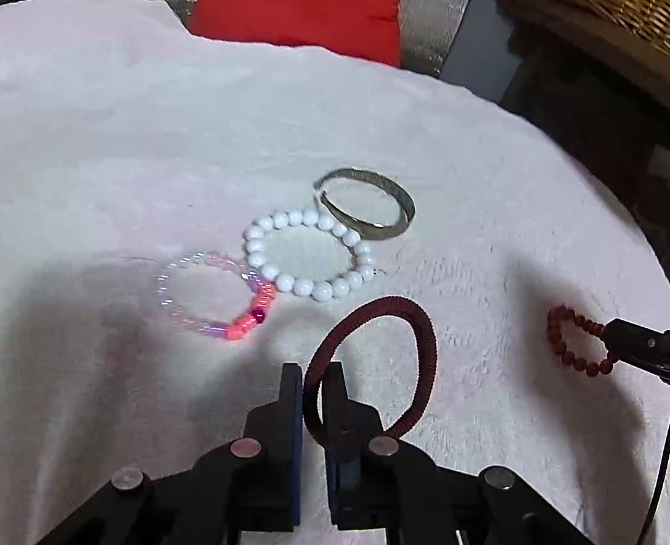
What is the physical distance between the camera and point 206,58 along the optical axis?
0.392 meters

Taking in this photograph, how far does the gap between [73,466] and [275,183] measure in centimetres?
19.4

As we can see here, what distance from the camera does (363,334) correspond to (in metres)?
0.176

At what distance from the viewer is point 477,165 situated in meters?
0.346

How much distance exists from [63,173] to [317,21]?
55.2cm

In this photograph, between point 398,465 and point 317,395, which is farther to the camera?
point 317,395

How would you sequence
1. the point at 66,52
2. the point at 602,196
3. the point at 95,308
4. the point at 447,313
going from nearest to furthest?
the point at 95,308 → the point at 447,313 → the point at 66,52 → the point at 602,196

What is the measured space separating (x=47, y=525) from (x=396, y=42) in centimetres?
81.6

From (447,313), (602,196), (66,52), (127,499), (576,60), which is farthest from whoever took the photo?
(576,60)

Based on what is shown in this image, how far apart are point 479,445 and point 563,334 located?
119 mm

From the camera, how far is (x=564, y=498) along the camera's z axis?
0.142 metres

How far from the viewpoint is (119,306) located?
153 millimetres

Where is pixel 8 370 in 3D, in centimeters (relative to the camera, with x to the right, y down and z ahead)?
(-14.2, 4.3, 11.6)

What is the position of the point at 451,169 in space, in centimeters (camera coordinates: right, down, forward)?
(10.5, -9.1, 31.8)

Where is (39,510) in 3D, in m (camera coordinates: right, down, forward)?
(-0.107, 0.088, 0.086)

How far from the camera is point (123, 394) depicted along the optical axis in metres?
0.128

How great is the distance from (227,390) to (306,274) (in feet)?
0.238

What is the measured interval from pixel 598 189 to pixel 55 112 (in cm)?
69.0

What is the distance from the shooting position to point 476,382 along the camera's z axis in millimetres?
176

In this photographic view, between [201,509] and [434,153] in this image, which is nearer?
[201,509]

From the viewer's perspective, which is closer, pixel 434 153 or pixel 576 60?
pixel 434 153

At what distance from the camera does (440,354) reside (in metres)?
0.181

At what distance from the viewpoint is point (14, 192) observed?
17.7 centimetres
